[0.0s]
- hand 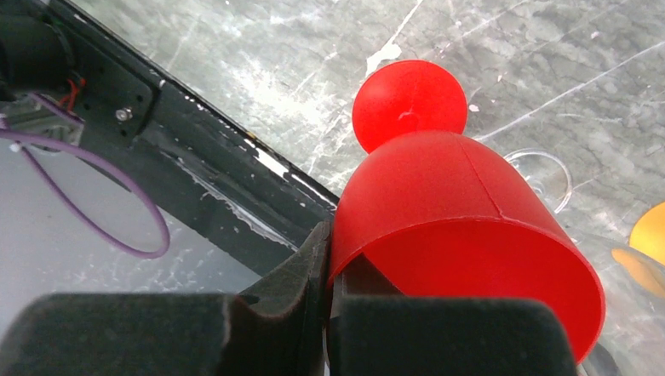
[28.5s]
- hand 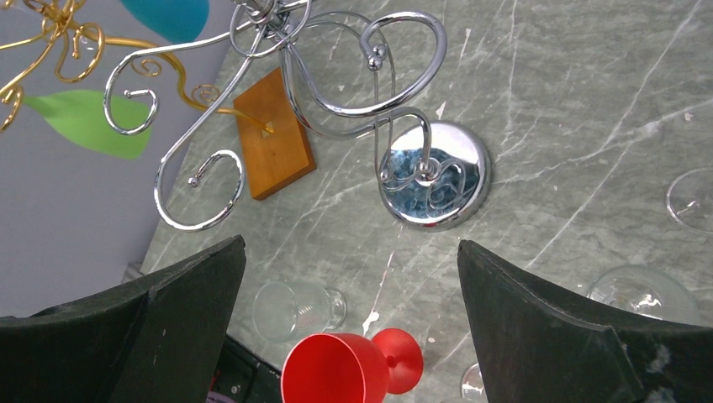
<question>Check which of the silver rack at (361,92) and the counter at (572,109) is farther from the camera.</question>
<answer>silver rack</answer>
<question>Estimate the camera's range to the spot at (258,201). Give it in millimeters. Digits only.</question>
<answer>615</answer>
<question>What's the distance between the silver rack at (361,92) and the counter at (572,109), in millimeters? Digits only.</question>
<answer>292</answer>
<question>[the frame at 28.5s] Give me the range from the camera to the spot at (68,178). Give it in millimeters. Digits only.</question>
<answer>612</answer>
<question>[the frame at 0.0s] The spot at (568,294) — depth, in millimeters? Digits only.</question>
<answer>114</answer>
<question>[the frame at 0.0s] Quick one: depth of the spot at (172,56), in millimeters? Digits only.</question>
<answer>324</answer>
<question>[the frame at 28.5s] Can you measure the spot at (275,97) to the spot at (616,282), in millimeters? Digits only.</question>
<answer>548</answer>
